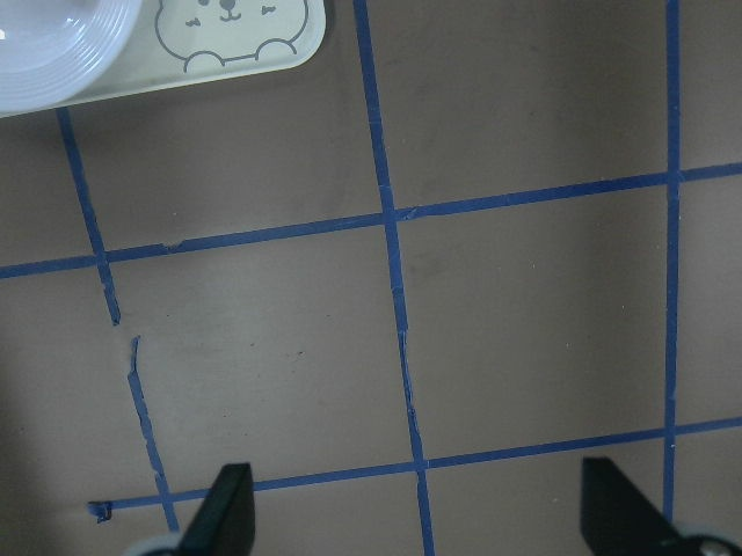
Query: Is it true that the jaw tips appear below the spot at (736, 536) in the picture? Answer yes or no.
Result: no
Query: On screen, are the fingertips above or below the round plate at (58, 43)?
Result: below
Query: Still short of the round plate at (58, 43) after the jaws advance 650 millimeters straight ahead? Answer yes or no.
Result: no
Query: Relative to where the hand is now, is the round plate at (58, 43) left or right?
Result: left
